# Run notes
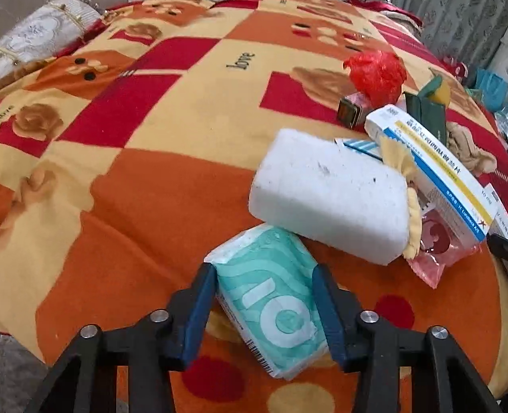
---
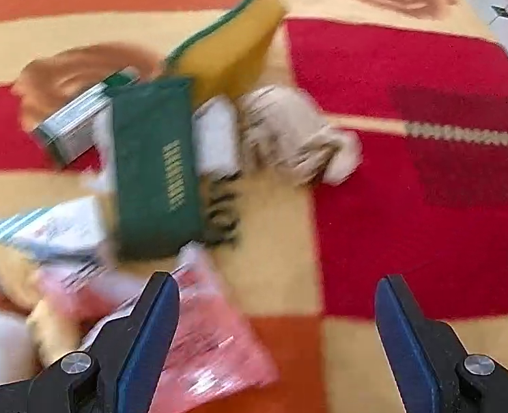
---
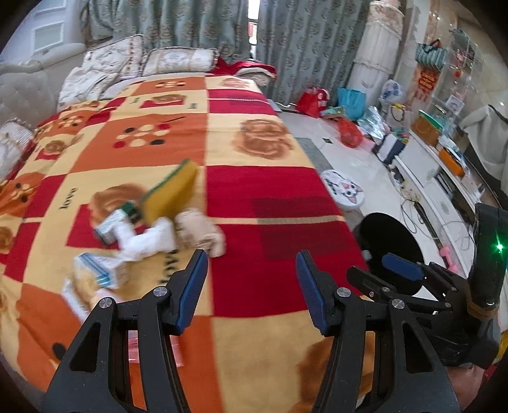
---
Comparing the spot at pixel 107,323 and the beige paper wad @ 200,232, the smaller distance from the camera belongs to the spot at pixel 107,323.
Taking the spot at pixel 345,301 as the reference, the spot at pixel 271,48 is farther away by 142.2 centimeters.
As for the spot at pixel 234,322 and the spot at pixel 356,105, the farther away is the spot at pixel 356,105.
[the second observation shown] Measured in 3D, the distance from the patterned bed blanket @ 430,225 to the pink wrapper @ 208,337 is 14.4 centimeters.
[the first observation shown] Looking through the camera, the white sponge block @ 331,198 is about 11.7 centimeters away.
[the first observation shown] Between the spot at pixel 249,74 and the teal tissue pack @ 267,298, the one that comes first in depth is the teal tissue pack @ 267,298.
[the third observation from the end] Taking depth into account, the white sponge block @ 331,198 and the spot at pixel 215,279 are 6.9 centimeters apart.
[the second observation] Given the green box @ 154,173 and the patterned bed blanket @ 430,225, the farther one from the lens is the patterned bed blanket.
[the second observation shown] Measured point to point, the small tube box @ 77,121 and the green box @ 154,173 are 7.6 centimeters apart.
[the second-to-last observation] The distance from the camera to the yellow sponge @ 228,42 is 22.1 centimeters.
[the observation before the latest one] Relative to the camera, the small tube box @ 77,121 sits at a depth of 23.5 centimeters.
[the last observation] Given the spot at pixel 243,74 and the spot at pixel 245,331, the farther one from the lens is the spot at pixel 243,74.
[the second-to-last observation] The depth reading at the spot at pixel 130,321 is 9.6 centimeters.
